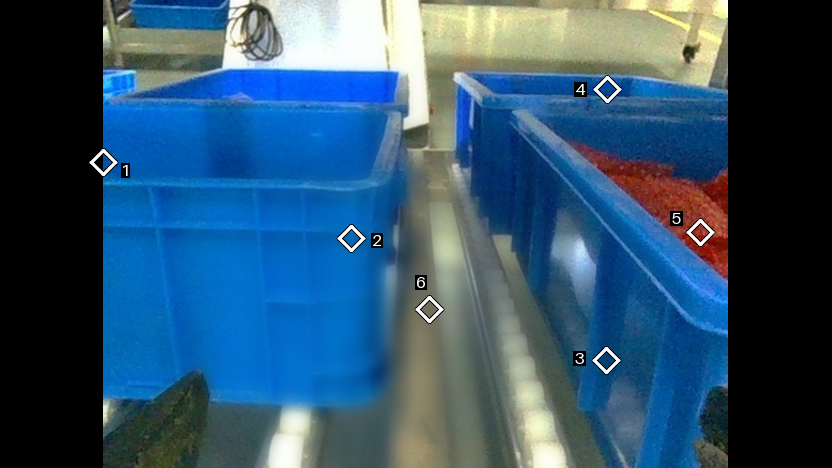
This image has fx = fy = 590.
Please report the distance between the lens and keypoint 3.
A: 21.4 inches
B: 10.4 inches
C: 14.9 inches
C
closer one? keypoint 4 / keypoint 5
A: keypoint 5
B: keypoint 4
A
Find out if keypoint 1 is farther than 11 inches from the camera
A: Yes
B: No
A
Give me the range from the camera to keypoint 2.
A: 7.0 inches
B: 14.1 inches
B
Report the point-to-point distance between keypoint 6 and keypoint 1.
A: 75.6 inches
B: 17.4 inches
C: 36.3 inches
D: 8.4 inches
B
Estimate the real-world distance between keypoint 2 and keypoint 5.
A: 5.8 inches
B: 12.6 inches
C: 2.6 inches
B
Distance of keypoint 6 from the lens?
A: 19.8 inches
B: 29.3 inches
A
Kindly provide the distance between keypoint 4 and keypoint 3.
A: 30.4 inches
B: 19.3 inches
A
